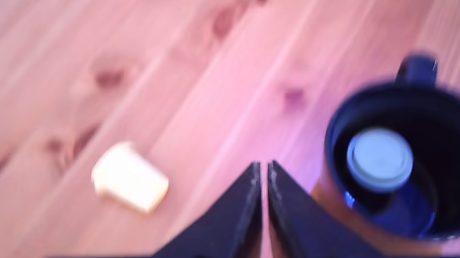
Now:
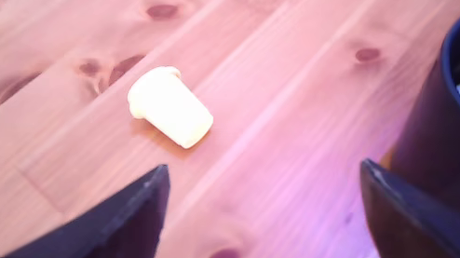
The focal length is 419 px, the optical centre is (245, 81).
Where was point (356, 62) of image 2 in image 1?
[285, 103]
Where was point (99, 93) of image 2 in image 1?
[66, 168]
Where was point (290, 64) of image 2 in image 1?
[229, 114]
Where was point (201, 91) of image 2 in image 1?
[156, 152]
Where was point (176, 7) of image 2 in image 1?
[121, 73]
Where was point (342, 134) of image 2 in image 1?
hidden
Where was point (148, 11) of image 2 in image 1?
[96, 81]
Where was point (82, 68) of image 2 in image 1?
[47, 147]
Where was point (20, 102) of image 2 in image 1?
out of view
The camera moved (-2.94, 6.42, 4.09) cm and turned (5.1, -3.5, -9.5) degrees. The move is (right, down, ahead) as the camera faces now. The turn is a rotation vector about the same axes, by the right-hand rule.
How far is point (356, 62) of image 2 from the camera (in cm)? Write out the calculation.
In image 1: (285, 103)
Lens distortion: small
Corrected for the turn = (285, 103) rotated by (-5.1, 3.5, 9.5) degrees = (304, 149)
Disparity in y = 149 − 62 = 87 px
Pixels from centre = 149 − 81 = 68 px
Depth = (focal length × move down − pixels from centre × move ahead) / disparity = (419 × 6.42 − 68 × 4.09) / 87 = (2689.98 − 278.12) / 87 = 2411.86 / 87 = 27.7 cm
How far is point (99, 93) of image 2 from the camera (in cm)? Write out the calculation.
In image 1: (66, 168)
Lens distortion: small
Corrected for the turn = (66, 168) rotated by (-5.1, 3.5, 9.5) degrees = (78, 176)
Disparity in y = 176 − 93 = 83 px
Pixels from centre = 176 − 81 = 95 px
Depth = (focal length × move down − pixels from centre × move ahead) / disparity = (419 × 6.42 − 95 × 4.09) / 83 = (2689.98 − 388.55) / 83 = 2301.43 / 83 = 27.7 cm
